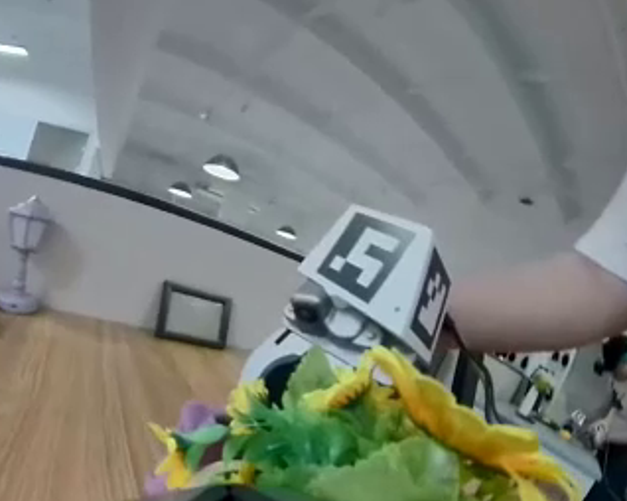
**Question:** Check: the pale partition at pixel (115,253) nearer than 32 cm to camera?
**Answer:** No

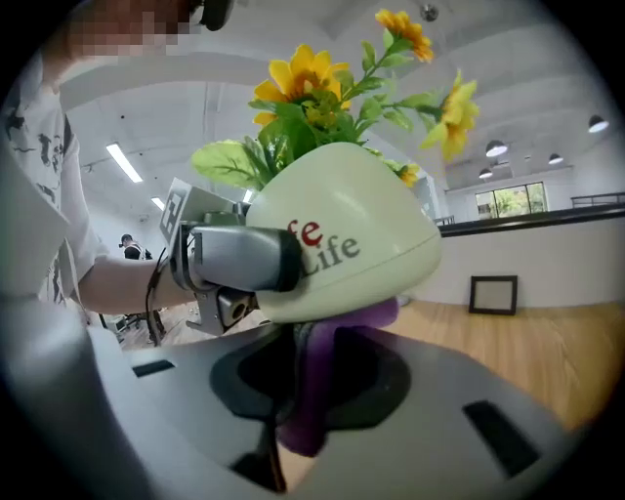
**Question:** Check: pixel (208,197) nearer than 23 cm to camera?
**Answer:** Yes

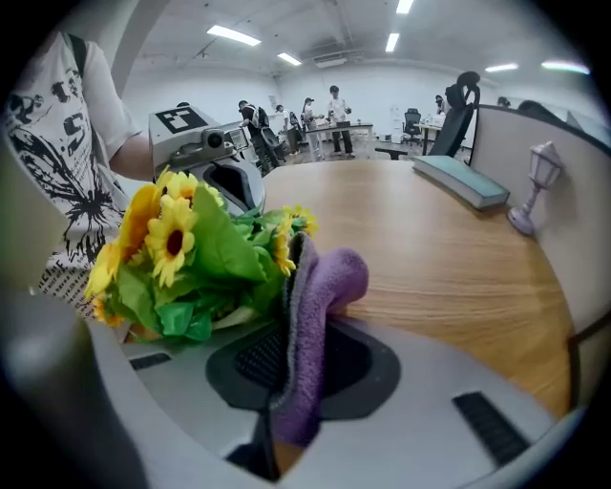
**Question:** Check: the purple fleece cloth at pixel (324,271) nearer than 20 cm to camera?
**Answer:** Yes

